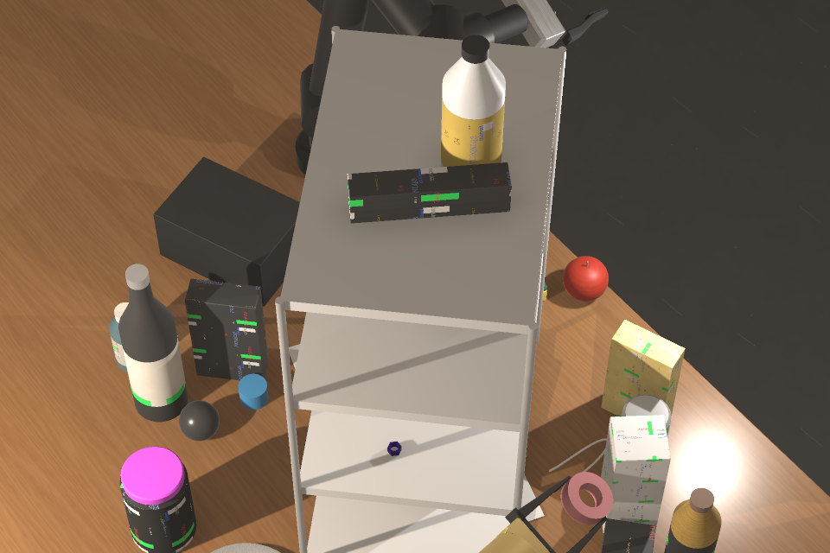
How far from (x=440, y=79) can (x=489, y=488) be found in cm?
51.7

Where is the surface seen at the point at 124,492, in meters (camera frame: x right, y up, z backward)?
(-0.378, -0.280, -2.449)

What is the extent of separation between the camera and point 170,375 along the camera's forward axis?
2592 millimetres

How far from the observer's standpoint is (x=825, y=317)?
3793mm

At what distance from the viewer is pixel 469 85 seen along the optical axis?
2016 mm

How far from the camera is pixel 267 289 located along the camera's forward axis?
9.097ft

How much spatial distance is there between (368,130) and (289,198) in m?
0.614

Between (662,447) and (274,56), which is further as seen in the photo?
(274,56)

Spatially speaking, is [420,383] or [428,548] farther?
[428,548]

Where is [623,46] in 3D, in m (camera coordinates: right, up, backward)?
(0.470, 0.519, -4.243)

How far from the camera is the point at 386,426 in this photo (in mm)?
2412

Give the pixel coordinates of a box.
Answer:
(429,193)

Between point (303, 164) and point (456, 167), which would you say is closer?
point (456, 167)

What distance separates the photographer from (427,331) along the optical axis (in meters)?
2.259

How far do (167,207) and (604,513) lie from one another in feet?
2.854

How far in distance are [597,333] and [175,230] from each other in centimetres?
63.9

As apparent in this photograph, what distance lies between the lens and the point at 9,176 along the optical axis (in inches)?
115.72

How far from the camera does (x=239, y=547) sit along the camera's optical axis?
8.309ft
